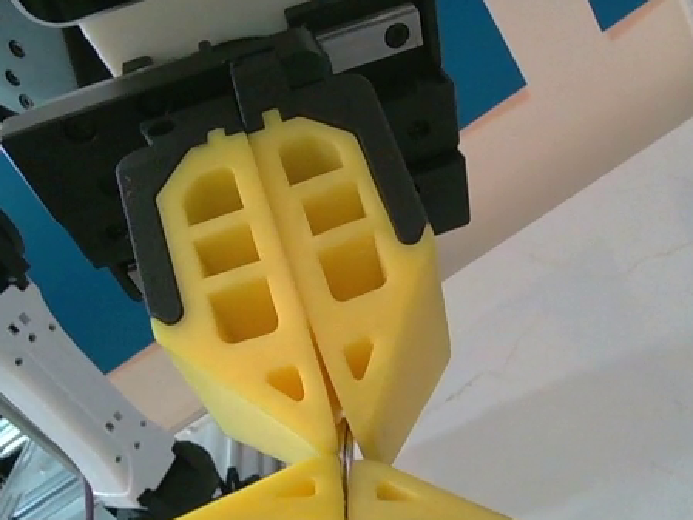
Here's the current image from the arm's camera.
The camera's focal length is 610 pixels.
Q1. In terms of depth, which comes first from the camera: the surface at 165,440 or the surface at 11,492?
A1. surface at 165,440

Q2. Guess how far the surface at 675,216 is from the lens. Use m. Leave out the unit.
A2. 0.605

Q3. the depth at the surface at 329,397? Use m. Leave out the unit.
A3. 0.095

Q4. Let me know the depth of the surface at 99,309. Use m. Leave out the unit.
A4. 0.788

